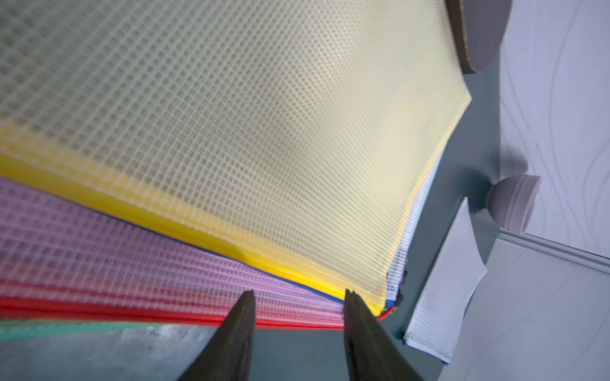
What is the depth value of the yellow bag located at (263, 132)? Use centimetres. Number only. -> 10.5
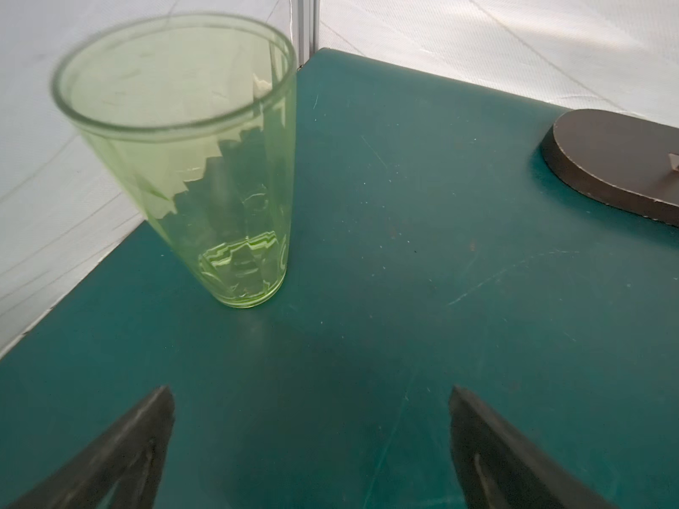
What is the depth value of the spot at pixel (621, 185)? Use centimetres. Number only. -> 26.0
